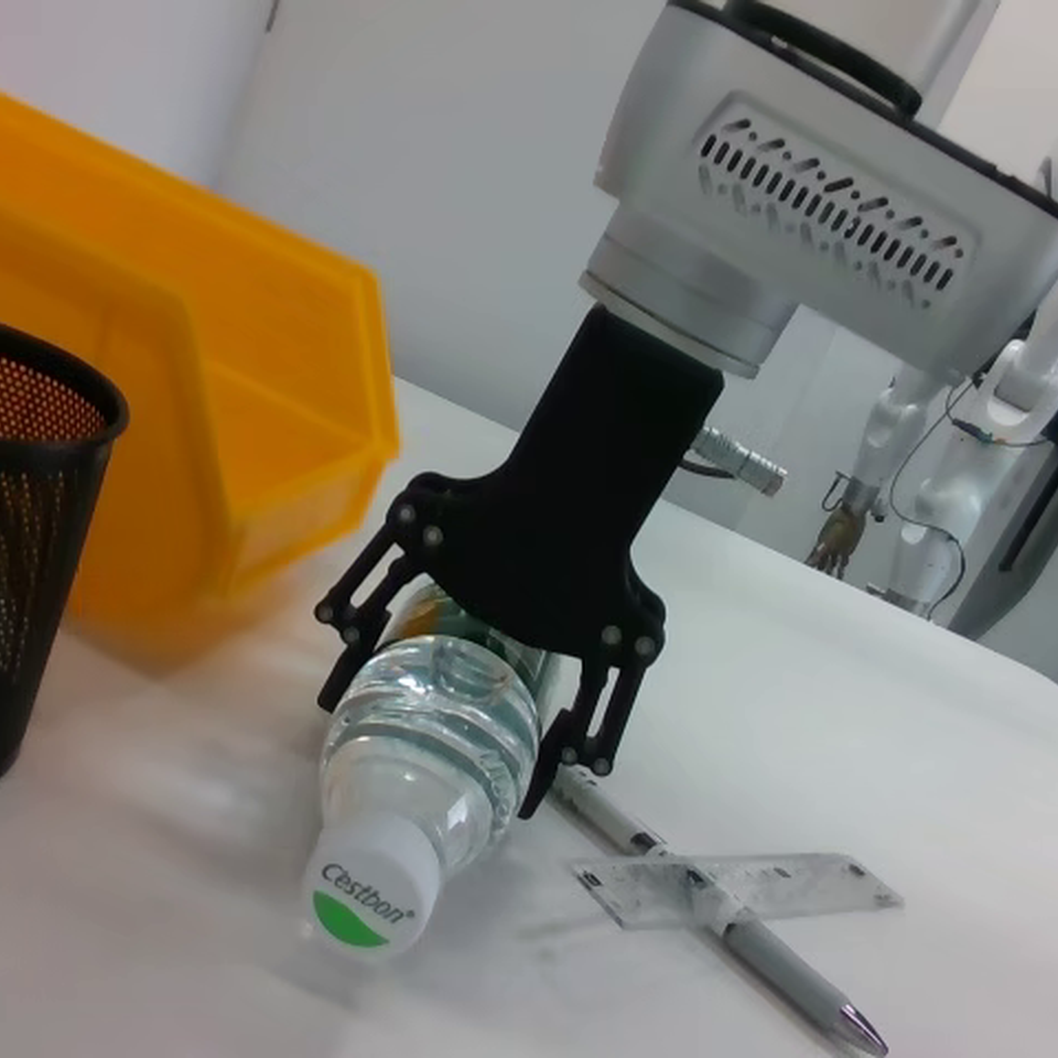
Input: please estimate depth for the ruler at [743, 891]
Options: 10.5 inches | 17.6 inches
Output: 17.6 inches
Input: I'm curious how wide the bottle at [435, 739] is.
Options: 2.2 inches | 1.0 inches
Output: 2.2 inches
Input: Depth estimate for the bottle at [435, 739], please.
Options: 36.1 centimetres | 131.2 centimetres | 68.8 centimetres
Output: 36.1 centimetres
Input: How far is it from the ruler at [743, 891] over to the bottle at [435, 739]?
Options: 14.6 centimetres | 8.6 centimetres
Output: 14.6 centimetres
